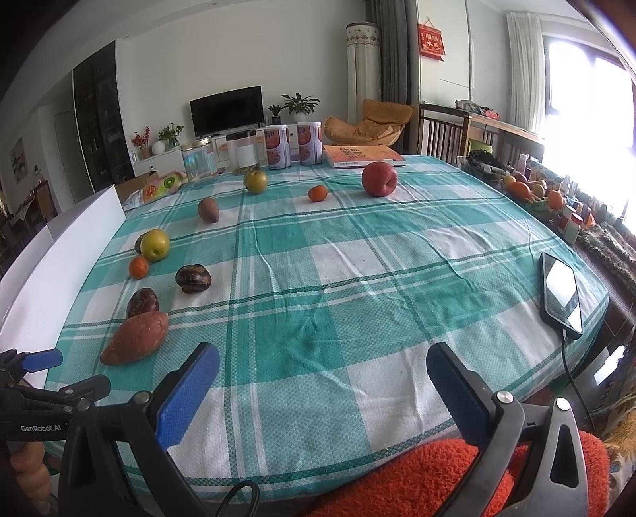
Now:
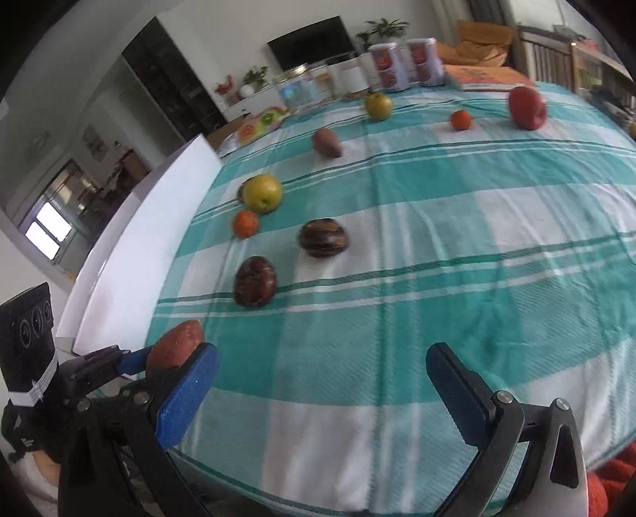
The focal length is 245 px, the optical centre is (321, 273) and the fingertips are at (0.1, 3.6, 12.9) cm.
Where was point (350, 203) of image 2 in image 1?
[217, 257]
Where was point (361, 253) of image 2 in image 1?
[218, 290]
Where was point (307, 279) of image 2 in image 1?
[180, 307]
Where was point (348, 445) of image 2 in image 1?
[208, 419]
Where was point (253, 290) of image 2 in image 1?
[141, 311]
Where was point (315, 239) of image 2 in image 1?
[187, 276]
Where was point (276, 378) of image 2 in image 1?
[155, 375]
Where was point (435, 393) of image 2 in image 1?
[266, 376]
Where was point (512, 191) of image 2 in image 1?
[343, 243]
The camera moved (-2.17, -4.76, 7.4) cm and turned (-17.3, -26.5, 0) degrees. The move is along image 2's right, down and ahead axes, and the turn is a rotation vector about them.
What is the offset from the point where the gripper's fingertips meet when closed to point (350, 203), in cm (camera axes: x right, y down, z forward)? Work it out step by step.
Match in image 1: (217, 257)
Lens distortion: small
With the camera's turn undone = (217, 257) rotated by (17.3, 26.5, 0) degrees = (334, 182)
Disparity in y = 182 - 203 = -21 px
Pixels from centre = 182 - 273 = -91 px
Depth = (focal length * move down - pixels from centre * move ahead) / disparity = (245 * (-4.76) - (-91) * 7.4) / (-21) = (-1166.2 - (-673.4)) / (-21) = -492.8 / (-21) = 23.5 cm
Right of the camera ≈ 2.9 cm
Down from the camera ≈ -6.9 cm
Offset = (right, down, depth) - fingertips = (2.9, -6.9, 23.5) - (0.1, 3.6, 12.9) = (2.8, -10.5, 10.6) cm
Between the fingers? no
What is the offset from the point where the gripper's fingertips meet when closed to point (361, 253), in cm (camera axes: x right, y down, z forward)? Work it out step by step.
Match in image 1: (218, 290)
Lens distortion: small
With the camera's turn undone = (218, 290) rotated by (17.3, 26.5, 0) degrees = (337, 215)
Disparity in y = 215 - 253 = -38 px
Pixels from centre = 215 - 273 = -58 px
Depth = (focal length * move down - pixels from centre * move ahead) / disparity = (245 * (-4.76) - (-58) * 7.4) / (-38) = (-1166.2 - (-429.2)) / (-38) = -737 / (-38) = 19.4 cm
Right of the camera = (x - centre x) * depth / focal length = (361 - 321) * 19.4 / 245 = 3.2 cm
Down from the camera = (y - centre y) * depth / focal length = (253 - 273) * 19.4 / 245 = -1.6 cm
Offset = (right, down, depth) - fingertips = (3.2, -1.6, 19.4) - (0.1, 3.6, 12.9) = (3.1, -5.2, 6.5) cm
Between the fingers? no
